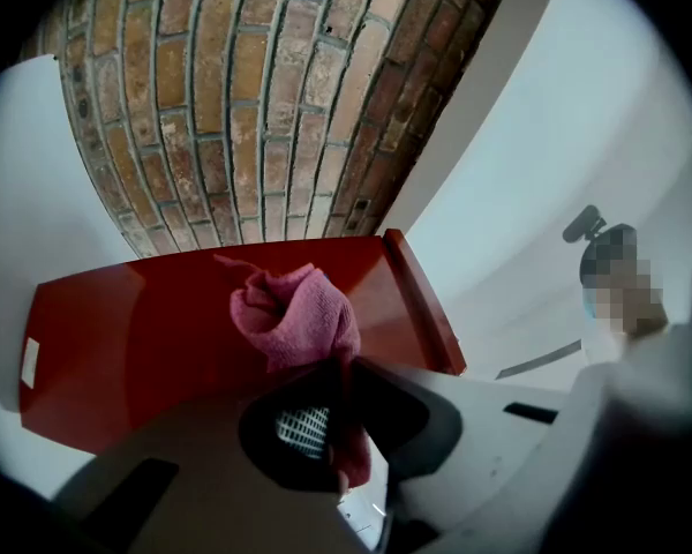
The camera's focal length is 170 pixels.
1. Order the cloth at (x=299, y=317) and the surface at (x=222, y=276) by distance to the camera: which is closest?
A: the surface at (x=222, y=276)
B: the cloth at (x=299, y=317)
B
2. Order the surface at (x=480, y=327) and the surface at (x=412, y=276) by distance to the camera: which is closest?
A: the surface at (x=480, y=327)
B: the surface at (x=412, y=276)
B
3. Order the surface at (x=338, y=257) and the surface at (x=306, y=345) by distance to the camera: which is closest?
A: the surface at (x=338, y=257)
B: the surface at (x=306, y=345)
B
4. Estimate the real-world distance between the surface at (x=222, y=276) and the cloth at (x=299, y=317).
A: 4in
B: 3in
A
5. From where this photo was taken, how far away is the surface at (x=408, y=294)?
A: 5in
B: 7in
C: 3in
B
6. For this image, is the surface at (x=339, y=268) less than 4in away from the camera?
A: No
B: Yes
A
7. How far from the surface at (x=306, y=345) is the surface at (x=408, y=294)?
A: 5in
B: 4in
A
